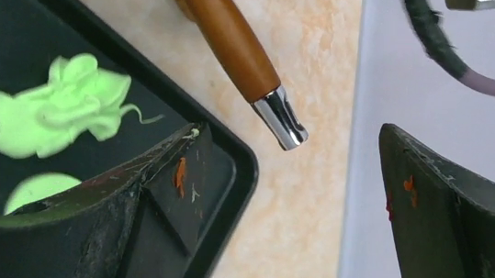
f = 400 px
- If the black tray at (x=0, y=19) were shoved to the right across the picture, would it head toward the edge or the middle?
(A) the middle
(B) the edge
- A
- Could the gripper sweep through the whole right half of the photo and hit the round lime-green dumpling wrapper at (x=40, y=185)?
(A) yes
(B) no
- B
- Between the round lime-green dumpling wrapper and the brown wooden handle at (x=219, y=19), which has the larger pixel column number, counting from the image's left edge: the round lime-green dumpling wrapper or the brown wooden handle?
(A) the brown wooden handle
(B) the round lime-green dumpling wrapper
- A
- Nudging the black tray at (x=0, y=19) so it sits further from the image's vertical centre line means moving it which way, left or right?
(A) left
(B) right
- A
